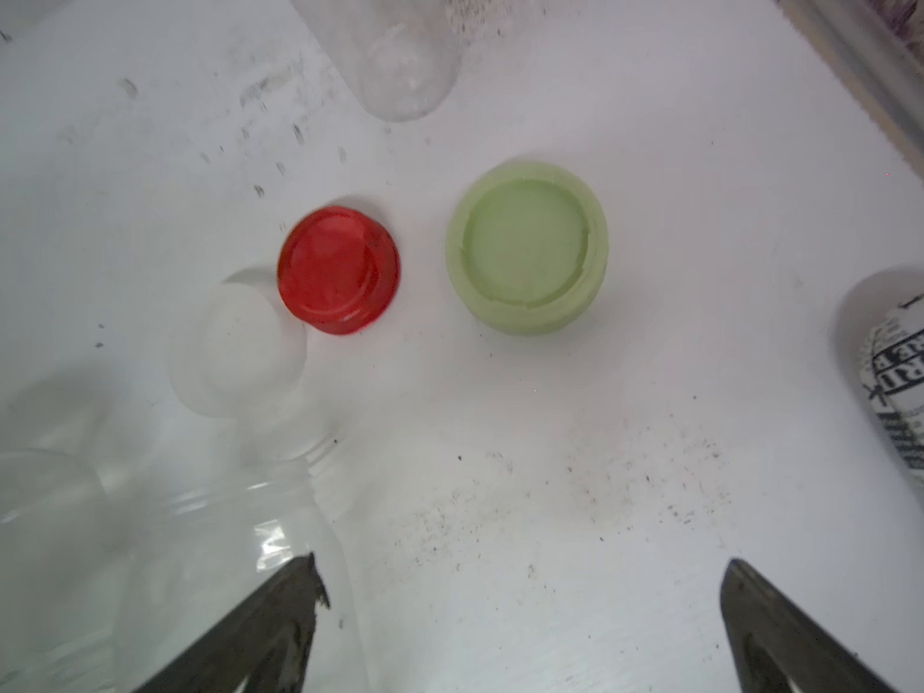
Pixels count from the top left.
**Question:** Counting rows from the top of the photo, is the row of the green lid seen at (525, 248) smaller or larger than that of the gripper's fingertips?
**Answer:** Smaller

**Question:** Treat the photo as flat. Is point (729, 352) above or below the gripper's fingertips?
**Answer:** Above

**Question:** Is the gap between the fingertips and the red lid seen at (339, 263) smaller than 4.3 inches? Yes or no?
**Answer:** No

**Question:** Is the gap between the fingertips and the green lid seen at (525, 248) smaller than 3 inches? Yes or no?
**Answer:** No

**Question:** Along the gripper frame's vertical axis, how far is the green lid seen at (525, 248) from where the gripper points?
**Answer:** 1.7 inches up

